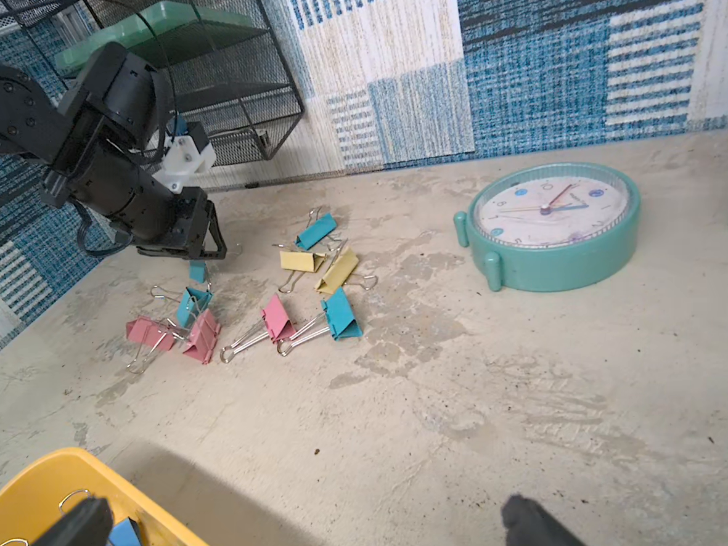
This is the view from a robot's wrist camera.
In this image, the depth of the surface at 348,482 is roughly 27 cm.
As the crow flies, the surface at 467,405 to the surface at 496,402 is 2 cm.
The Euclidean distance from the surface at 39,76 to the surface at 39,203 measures 20 cm.
